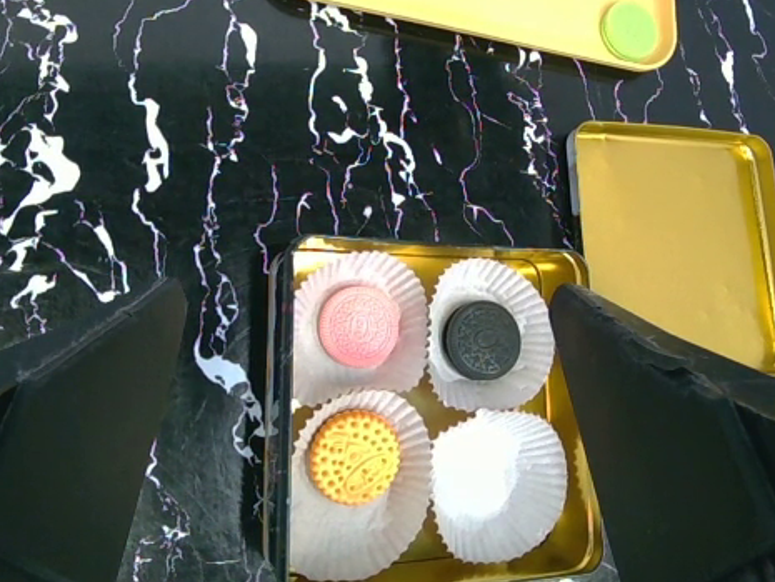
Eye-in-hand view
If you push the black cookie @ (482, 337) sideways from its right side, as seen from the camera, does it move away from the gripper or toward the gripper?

Toward the gripper

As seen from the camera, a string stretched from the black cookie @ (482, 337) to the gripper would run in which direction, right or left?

Left

